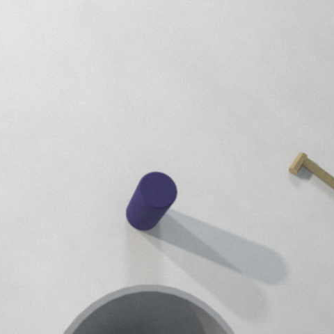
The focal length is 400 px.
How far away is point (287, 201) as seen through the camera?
13.41 inches

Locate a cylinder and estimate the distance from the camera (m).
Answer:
[151, 200], 0.254 m

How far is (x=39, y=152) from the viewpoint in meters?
0.303

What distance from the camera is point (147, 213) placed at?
10.40 inches

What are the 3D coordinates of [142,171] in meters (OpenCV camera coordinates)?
(-0.019, 0.004, 0.319)

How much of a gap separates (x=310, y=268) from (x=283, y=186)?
0.223ft

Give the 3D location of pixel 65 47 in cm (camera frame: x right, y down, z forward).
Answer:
(-9.0, -10.6, 35.1)

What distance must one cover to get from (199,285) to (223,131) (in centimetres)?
13.4

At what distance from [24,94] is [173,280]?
188 mm

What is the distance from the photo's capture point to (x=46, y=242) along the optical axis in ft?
0.908

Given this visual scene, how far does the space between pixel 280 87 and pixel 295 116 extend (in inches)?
1.30

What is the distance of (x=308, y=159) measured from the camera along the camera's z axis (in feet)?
1.165

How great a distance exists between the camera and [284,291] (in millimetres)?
307

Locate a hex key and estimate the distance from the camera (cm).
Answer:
(317, 172), 35.4 cm

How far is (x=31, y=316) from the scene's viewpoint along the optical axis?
25.5 cm

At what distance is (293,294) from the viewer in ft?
1.008
